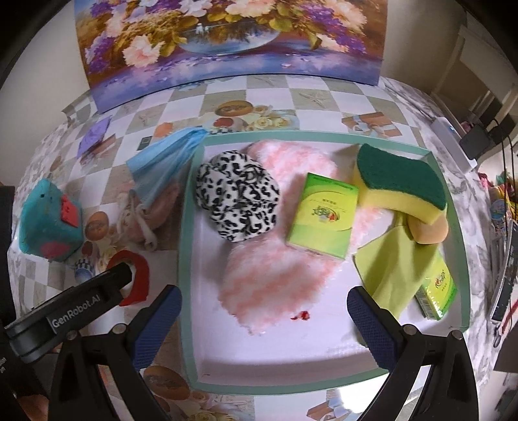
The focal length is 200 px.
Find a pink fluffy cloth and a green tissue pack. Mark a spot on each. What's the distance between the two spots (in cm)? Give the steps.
Pink fluffy cloth: at (275, 269), depth ≈ 13.8 cm
Green tissue pack: at (324, 217), depth ≈ 14.4 cm
Difference across the image ≈ 5.2 cm
Depth difference = 14.4 - 13.8 = 0.6 cm
Total distance = √(difference across the image² + depth difference²) = √(5.2² + 0.6²) = 5.2 cm
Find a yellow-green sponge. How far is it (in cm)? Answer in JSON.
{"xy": [401, 185], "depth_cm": 14.1}
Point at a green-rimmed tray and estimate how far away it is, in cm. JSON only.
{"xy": [324, 134], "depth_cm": 18.5}
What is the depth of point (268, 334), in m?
0.15
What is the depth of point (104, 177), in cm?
21.3
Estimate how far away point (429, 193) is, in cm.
13.2
